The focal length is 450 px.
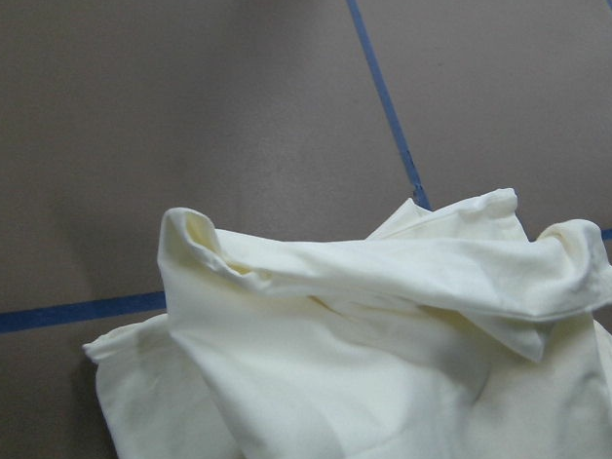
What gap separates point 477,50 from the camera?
0.451 metres

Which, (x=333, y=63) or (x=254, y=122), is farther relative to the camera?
(x=333, y=63)

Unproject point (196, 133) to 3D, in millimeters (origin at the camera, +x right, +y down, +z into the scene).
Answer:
(-74, -65, 308)

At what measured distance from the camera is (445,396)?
26.2 centimetres

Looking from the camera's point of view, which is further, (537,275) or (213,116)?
(213,116)

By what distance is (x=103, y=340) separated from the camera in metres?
0.228

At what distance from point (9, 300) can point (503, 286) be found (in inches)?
10.55

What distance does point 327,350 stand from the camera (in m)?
0.232

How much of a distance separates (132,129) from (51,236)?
0.086 m

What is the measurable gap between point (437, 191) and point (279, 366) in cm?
20.5

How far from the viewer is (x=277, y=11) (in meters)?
0.383

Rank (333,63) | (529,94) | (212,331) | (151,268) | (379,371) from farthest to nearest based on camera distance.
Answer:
(529,94) > (333,63) > (151,268) > (379,371) > (212,331)

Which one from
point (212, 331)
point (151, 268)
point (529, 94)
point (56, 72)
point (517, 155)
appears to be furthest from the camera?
point (529, 94)

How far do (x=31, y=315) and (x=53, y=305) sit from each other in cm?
1.1

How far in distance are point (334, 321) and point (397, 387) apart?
1.85 inches

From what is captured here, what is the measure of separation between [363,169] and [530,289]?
14.2cm

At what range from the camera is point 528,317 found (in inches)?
10.07

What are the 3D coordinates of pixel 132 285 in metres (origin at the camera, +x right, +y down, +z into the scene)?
(-0.097, 0.031, 0.253)

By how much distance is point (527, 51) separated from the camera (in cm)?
48.0

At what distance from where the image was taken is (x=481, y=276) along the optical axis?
0.852ft

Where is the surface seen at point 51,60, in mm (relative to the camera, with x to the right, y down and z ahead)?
(-167, -110, 296)

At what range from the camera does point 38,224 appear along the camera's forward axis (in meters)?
0.251

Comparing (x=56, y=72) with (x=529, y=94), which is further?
(x=529, y=94)
